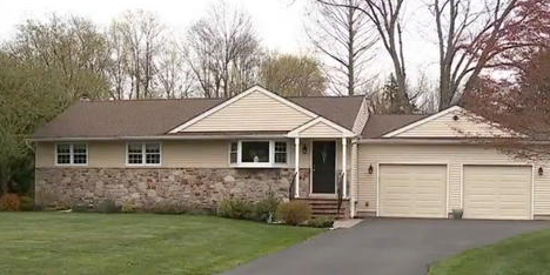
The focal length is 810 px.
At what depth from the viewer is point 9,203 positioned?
29121mm

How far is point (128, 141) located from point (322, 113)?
23.3ft

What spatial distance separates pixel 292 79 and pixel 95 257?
3560 cm

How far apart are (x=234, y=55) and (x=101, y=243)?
35570 mm

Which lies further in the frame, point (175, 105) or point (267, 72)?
point (267, 72)

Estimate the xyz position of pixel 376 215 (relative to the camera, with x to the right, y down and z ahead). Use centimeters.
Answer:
(347, 267, 2765)

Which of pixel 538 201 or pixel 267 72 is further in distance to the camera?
pixel 267 72

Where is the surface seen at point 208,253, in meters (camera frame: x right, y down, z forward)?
(-1.36, 2.37, 16.41)

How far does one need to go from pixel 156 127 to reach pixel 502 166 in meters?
12.1

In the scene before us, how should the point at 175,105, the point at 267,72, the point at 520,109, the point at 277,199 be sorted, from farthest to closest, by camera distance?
the point at 267,72
the point at 175,105
the point at 277,199
the point at 520,109

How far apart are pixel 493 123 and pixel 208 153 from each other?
13.6 metres

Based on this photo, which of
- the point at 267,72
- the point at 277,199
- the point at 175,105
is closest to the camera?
the point at 277,199

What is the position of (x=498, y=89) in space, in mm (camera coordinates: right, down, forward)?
(4333, -921, 15758)

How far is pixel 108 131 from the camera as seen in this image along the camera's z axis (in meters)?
29.5

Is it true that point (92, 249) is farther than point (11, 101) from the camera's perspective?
No

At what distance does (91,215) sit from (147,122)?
4976 mm

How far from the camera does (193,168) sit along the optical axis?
2829cm

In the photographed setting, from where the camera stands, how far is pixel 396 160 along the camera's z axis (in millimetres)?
27642

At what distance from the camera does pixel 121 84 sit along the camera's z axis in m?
51.9

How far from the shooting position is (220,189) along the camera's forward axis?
27.8 metres

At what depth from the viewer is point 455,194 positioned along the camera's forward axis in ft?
89.3

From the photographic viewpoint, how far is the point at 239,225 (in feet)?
75.7

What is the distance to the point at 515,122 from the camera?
50.4 ft
